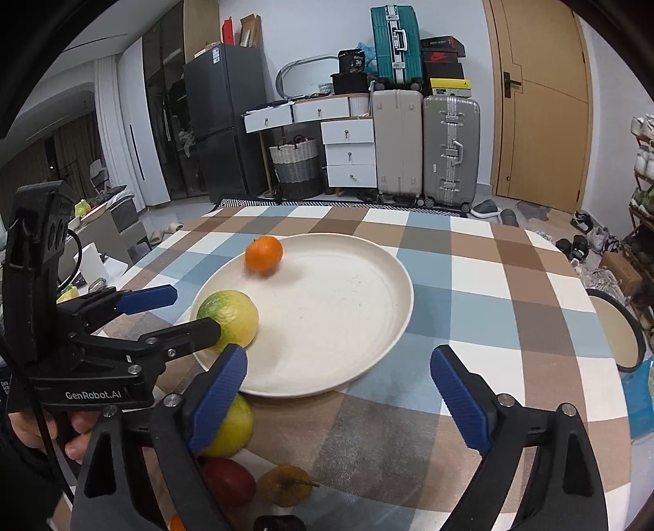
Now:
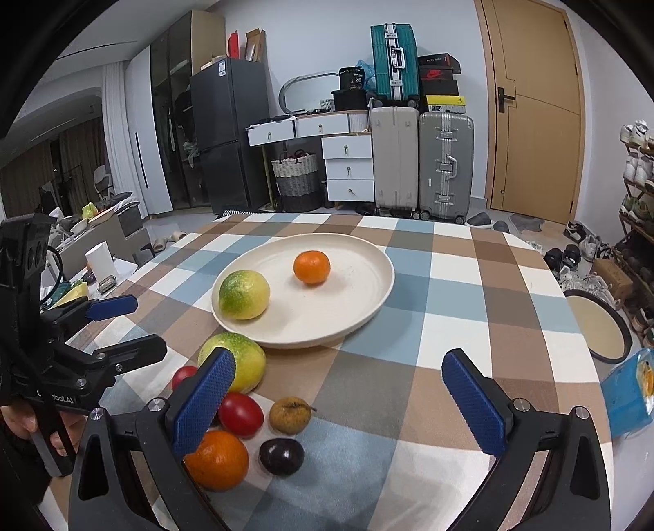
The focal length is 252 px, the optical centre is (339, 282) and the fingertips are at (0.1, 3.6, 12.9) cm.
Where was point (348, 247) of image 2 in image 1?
[353, 251]
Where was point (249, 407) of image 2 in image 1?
[238, 475]
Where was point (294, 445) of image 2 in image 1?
[293, 522]
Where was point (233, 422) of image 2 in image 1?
[221, 490]
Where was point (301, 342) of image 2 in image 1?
[296, 396]
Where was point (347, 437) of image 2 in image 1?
[356, 508]
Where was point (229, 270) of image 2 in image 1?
[211, 286]
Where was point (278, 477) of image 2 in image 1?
out of view
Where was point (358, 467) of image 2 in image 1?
out of view
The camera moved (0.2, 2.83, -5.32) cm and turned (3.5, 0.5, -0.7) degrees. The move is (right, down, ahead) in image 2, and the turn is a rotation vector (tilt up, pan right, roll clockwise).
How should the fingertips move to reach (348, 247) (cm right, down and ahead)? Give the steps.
Same point in image 1: (353, 251)
Lens distortion: small
Corrected for the turn = (353, 251) rotated by (-3.5, -0.5, 0.7) degrees = (351, 267)
Parallax in y = 267 - 247 = 20 px
Pixels from centre = 267 - 282 = -15 px
Depth = (focal length × move down - pixels from centre × move ahead) / parallax = (252 × 2.83 - (-15) × (-5.32)) / 20 = (713.16 - 79.8) / 20 = 633.36 / 20 = 31.7 cm
Right of the camera = (x - centre x) × depth / focal length = (348 - 339) × 31.7 / 252 = 1.1 cm
Down from the camera = (y - centre y) × depth / focal length = (247 - 282) × 31.7 / 252 = -4.4 cm
From the fingertips = (right, down, depth) - fingertips = (1.1, -4.4, 31.7) - (0.1, 3.6, 12.9) = (1.0, -8.0, 18.8) cm
Between the fingers? no
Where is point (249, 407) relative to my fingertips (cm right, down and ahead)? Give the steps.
Same point in image 1: (238, 475)
Lens distortion: too large to triangulate
Estimated depth ≈ 14.0 cm
Right of the camera ≈ -5.7 cm
Down from the camera ≈ 8.0 cm
From the fingertips = (right, down, depth) - fingertips = (-5.7, 8.0, 14.0) - (0.1, 3.6, 12.9) = (-5.8, 4.4, 1.1) cm
Between the fingers? no
